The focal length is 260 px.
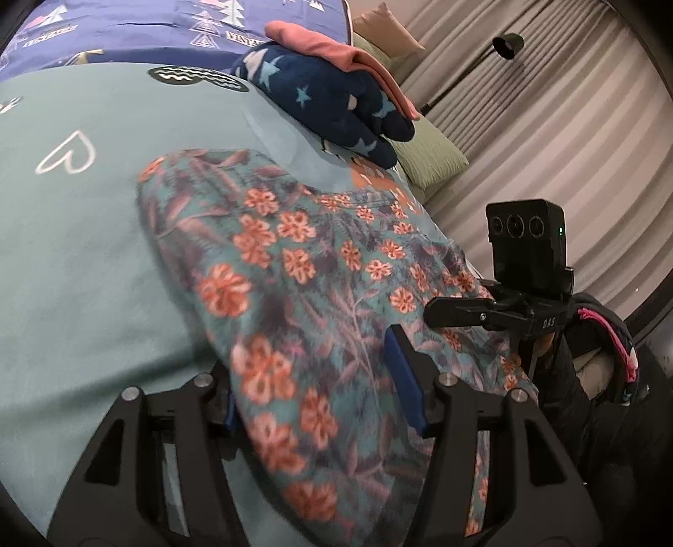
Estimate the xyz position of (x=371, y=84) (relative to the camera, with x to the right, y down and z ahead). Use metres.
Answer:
(0.055, -0.218, 0.252)

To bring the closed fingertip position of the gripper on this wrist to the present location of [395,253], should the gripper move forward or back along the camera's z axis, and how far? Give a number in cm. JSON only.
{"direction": "forward", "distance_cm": 4.6}

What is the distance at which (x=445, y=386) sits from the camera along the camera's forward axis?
0.072 meters

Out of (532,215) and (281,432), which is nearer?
(281,432)

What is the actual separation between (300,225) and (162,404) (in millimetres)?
107

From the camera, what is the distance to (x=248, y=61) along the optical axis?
326 mm

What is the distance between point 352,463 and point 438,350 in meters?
0.087

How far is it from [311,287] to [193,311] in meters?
0.054

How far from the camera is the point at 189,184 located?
102mm

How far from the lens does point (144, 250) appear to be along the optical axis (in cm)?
8.9

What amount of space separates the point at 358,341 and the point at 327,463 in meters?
0.059

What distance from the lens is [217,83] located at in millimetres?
245

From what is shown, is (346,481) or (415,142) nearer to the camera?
(346,481)

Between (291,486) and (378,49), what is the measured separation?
1.542 meters

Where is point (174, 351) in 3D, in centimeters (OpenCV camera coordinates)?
(-5.3, 3.0, 7.6)

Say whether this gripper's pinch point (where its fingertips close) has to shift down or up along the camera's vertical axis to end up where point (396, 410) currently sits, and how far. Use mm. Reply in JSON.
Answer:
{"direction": "down", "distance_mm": 33}

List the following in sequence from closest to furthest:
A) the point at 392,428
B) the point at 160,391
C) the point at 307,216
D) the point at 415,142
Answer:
1. the point at 160,391
2. the point at 392,428
3. the point at 307,216
4. the point at 415,142

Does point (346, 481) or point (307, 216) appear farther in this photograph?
point (307, 216)

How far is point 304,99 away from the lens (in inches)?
10.00

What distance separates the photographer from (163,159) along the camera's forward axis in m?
0.105

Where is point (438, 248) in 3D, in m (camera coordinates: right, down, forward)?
(0.094, -0.014, 0.202)

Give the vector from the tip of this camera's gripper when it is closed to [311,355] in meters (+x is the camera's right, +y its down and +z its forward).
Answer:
(-0.005, 0.000, -0.035)

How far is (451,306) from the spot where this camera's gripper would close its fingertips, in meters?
0.078

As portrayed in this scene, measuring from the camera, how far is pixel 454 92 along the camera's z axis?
99.9cm

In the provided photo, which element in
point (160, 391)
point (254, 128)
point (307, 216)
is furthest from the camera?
point (254, 128)

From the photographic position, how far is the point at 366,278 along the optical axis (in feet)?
0.494

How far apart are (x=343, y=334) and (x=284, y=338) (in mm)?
33
